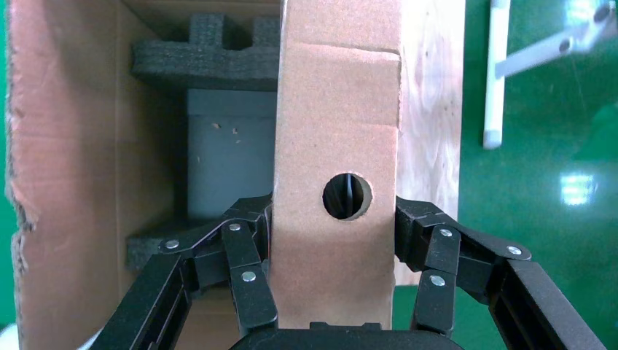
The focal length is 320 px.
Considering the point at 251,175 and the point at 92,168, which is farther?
the point at 251,175

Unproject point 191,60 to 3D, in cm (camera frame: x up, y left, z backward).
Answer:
(14.8, 14.9, -39.4)

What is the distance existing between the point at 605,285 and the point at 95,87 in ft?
5.81

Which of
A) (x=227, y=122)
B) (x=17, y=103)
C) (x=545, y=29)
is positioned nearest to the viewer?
(x=17, y=103)

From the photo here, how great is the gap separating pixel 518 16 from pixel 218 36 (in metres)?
1.16

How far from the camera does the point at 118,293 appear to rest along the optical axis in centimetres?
38.7

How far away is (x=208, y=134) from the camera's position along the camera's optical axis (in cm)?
50.3

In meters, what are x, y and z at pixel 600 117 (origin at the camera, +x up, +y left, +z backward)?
(0.124, -0.589, -0.640)

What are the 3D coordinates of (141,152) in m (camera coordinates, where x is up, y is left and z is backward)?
(0.036, 0.231, -0.430)

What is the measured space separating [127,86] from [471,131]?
108.9 centimetres

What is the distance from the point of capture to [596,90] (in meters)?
1.15

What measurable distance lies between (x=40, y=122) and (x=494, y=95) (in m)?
1.24

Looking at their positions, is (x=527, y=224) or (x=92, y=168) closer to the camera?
(x=92, y=168)

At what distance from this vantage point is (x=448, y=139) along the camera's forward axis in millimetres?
1043

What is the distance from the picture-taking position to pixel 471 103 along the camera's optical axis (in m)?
1.11

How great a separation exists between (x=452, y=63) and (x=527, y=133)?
41.1cm

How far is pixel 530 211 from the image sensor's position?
1.19m

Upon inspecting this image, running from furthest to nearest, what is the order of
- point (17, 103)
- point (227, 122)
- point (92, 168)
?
1. point (227, 122)
2. point (92, 168)
3. point (17, 103)

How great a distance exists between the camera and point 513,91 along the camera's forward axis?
112.5cm

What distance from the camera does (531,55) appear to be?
34.43 inches

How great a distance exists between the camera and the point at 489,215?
1181mm

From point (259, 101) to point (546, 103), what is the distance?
115.2 cm

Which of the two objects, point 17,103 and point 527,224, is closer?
point 17,103
